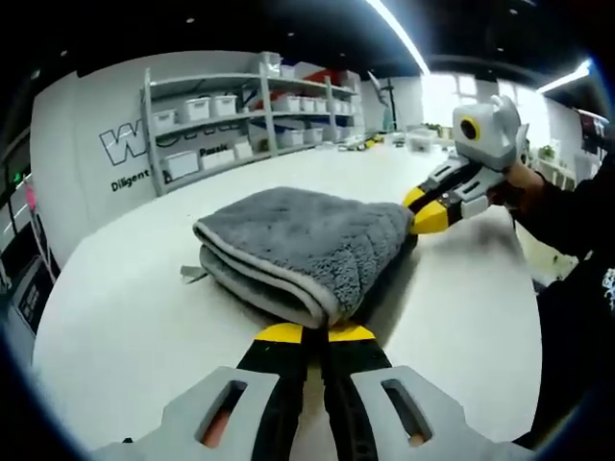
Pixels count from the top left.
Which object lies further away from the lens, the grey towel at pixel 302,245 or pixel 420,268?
pixel 420,268
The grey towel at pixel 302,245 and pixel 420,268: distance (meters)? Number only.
0.121
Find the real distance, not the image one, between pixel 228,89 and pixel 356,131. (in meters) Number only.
3.123
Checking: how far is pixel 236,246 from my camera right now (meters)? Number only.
0.134
